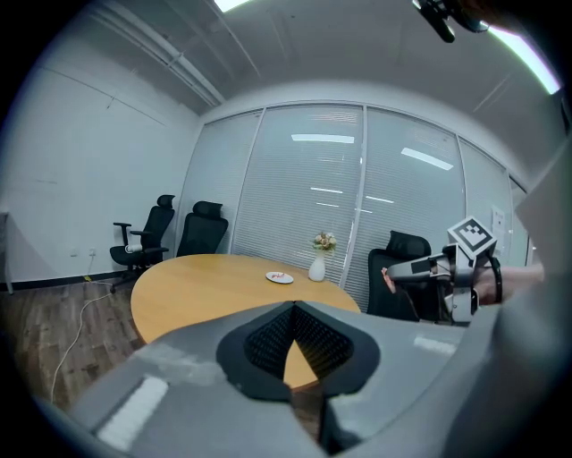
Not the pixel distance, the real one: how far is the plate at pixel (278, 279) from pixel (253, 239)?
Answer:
Straight line: 61.9 centimeters.
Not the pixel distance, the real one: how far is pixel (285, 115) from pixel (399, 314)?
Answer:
Straight line: 197.4 centimeters.
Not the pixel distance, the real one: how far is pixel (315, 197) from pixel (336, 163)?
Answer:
Straight line: 34.7 centimeters.
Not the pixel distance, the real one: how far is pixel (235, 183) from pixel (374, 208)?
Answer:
Straight line: 130.6 centimeters.
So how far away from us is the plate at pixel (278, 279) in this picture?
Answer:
The camera is 70.6 centimeters from the plate at pixel (278, 279).
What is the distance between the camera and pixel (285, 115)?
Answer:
It's about 116.9 centimeters away.
